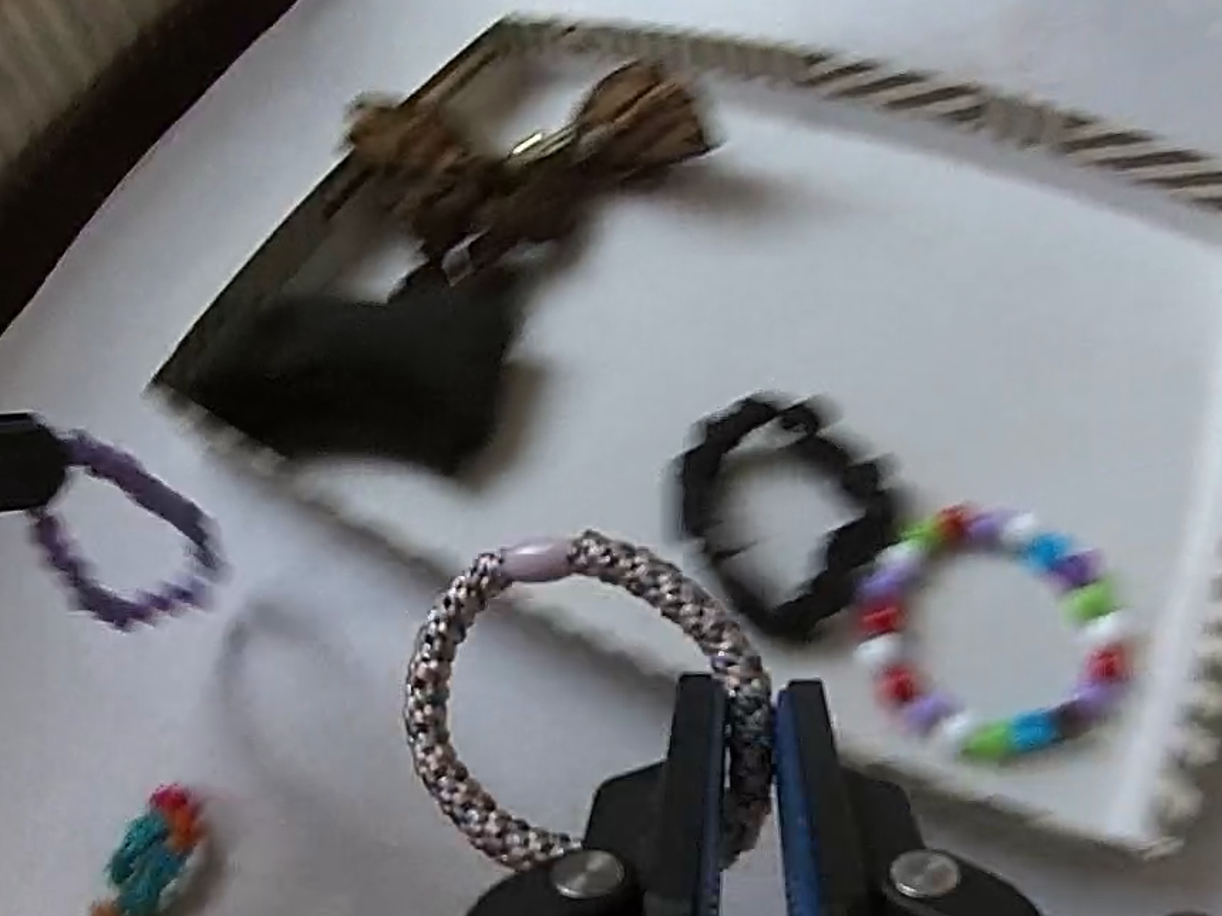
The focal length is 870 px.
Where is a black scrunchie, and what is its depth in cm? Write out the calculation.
Pixel: (872, 529)
Endpoints: (700, 438), (857, 581)
Size in pixels = √((857 - 700)² + (581 - 438)²) = 212 px
Actual size ≈ 5.8 cm
Depth = focal length · actual size / size in pixels = 870 · 5.8 / 212 = 23.8 cm
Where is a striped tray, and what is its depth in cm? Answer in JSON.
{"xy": [1039, 305], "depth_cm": 26.7}
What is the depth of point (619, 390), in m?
0.27
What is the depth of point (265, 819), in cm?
20.5
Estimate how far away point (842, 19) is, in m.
0.32
